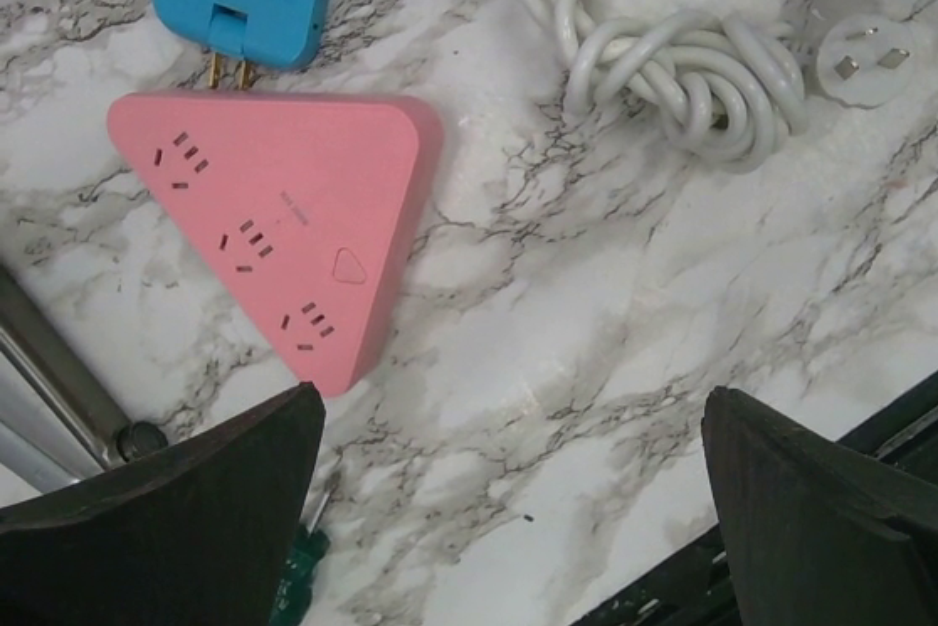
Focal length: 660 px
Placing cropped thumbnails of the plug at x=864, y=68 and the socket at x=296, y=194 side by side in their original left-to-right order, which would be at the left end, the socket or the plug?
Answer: The socket
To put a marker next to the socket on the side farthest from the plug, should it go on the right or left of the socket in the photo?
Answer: Left
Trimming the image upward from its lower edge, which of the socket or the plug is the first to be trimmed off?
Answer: The socket
